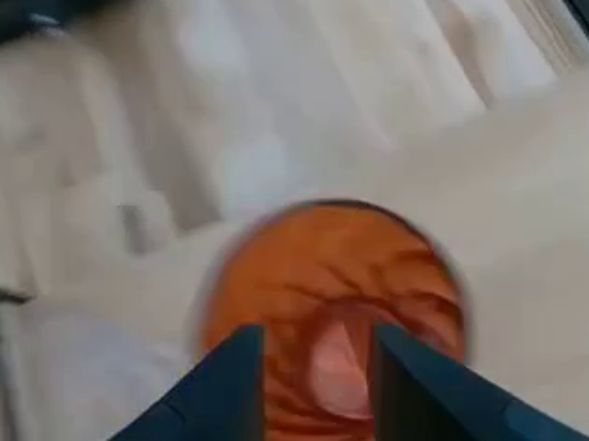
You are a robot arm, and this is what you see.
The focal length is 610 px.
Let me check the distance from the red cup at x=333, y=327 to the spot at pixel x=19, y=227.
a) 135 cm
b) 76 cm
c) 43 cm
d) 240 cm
c)
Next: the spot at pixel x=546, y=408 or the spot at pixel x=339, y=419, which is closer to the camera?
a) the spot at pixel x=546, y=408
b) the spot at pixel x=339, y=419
b)
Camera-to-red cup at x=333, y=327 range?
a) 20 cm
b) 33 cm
a)
